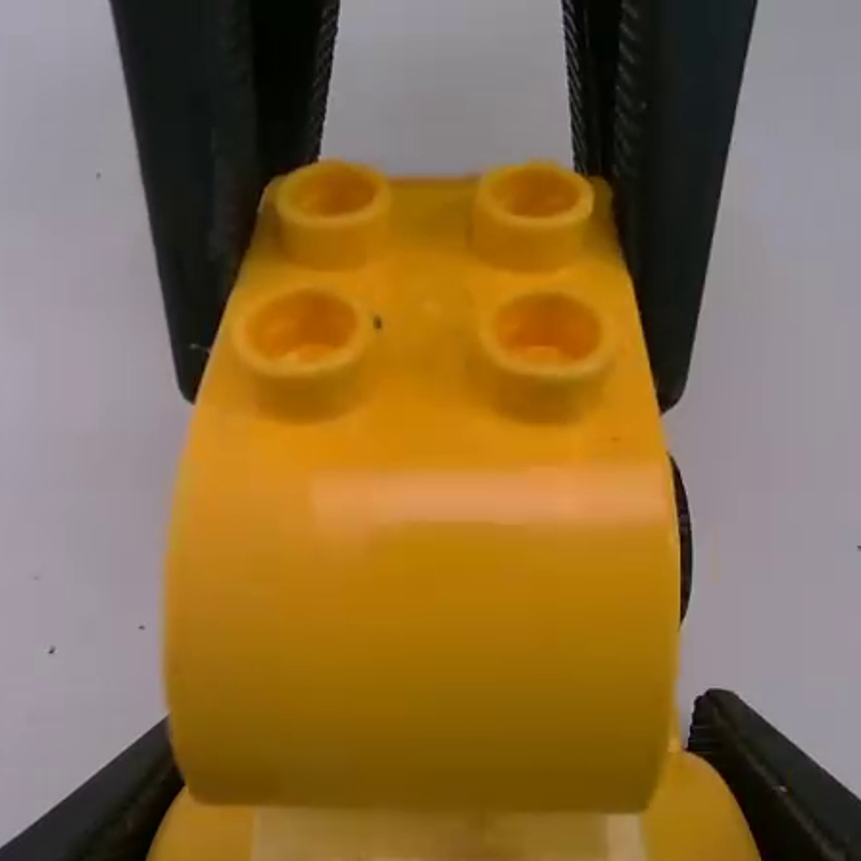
1. gap between jaw tips and the curved four-stud yellow brick at [425, 614]?
a) 2.2 inches b) 4.3 inches
a) 2.2 inches
